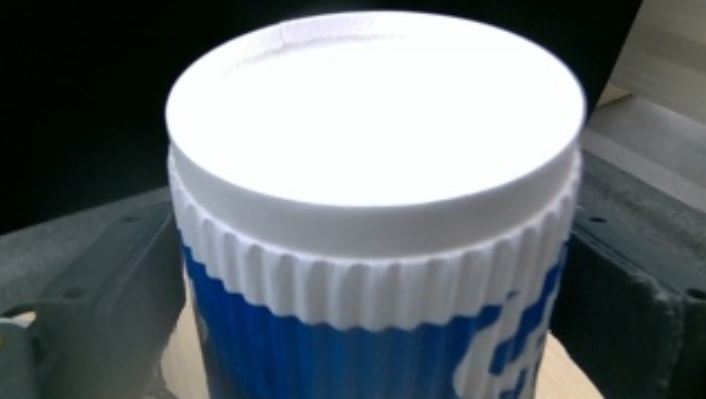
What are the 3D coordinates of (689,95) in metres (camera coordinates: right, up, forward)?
(0.959, 0.299, 1.470)

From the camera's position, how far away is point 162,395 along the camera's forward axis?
364mm

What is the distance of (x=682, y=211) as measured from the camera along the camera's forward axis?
1.570 meters

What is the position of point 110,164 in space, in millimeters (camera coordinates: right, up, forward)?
(-678, 97, 1310)

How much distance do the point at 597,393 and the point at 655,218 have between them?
1.330 metres

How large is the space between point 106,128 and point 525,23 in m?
1.078

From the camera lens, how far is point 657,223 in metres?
1.537

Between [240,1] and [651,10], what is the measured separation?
1.187 metres

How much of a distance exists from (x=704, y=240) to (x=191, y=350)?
5.057 feet

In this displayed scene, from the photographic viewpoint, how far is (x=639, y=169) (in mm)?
1712

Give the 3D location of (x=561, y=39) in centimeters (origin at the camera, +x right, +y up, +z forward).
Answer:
(49.9, 38.6, 121.2)

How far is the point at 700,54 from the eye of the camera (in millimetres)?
1413

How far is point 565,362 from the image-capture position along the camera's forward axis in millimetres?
455

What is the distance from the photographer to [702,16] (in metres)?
1.383

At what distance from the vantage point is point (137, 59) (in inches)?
45.75

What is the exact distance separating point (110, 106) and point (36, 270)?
636mm

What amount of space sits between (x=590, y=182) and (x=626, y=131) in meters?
0.341

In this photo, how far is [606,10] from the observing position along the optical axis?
3.927 ft
